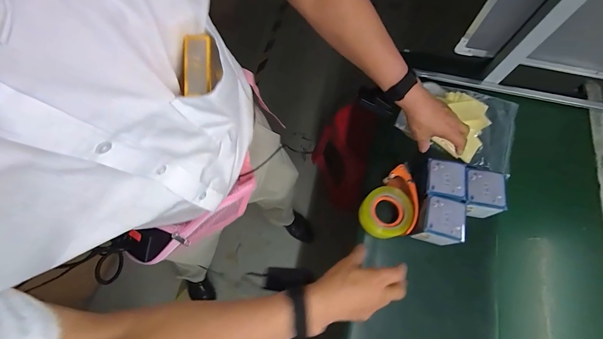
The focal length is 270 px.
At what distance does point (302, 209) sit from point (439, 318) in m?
0.796

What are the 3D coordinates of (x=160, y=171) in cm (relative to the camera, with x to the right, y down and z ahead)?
(-14.8, 0.2, 28.6)

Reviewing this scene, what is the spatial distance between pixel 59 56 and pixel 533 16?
890mm

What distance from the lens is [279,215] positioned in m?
1.051

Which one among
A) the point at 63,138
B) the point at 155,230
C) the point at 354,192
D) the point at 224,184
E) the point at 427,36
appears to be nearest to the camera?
the point at 63,138

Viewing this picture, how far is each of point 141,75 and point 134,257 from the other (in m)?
0.355

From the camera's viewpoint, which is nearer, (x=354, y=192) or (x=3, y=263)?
(x=3, y=263)

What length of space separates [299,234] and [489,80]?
950 mm

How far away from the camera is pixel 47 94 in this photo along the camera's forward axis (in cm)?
16.2

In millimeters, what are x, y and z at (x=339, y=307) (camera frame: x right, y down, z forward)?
(51, 183, 361)

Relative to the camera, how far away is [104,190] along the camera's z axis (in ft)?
0.833

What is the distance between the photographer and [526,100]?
0.810m

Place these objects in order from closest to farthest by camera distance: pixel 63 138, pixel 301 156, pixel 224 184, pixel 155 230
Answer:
pixel 63 138 < pixel 224 184 < pixel 155 230 < pixel 301 156

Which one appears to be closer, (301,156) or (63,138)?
(63,138)

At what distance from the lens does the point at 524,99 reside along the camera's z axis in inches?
31.77

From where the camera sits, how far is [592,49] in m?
0.710

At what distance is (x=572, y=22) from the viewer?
66.7 centimetres

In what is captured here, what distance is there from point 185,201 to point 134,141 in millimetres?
123

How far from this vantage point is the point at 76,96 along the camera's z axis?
17.4cm

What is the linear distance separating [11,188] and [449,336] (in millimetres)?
724

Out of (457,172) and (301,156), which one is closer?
(457,172)

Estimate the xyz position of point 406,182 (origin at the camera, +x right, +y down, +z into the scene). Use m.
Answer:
(0.241, 0.031, 0.621)

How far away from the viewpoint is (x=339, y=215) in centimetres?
125.2
